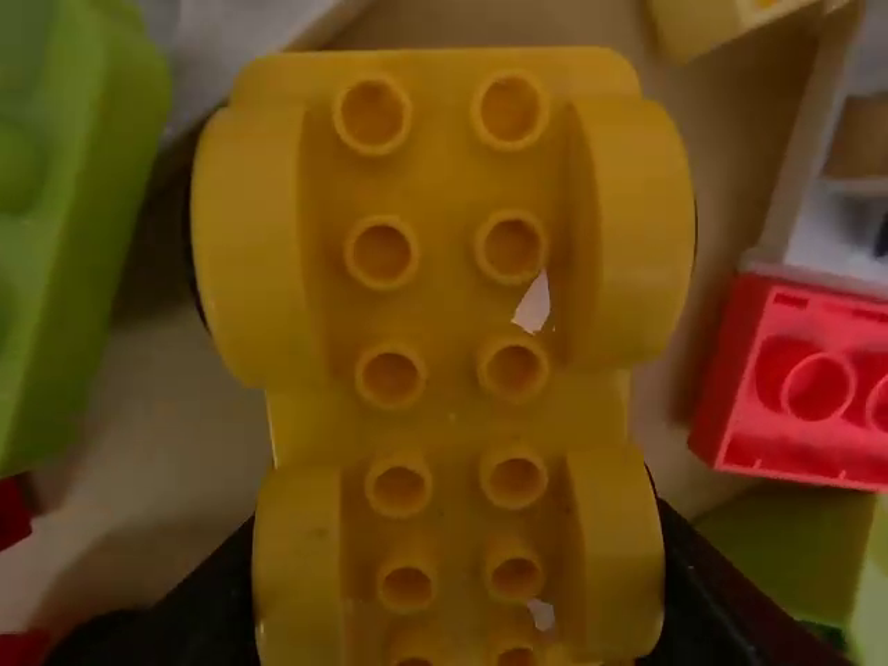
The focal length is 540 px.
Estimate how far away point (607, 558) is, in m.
0.066
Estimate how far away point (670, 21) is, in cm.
8.0
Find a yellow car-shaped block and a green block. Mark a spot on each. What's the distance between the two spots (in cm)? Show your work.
Yellow car-shaped block: pixel (444, 312), depth ≈ 6.8 cm
Green block: pixel (83, 236), depth ≈ 5.6 cm
Difference across the image ≈ 3.8 cm
Depth difference = 6.8 - 5.6 = 1.2 cm
Straight-line distance = sqrt(difference across the image^2 + depth difference^2) = sqrt(3.8^2 + 1.2^2) = 4.0 cm
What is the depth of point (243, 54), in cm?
7.2
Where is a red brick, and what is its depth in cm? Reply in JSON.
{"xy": [798, 382], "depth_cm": 9.5}
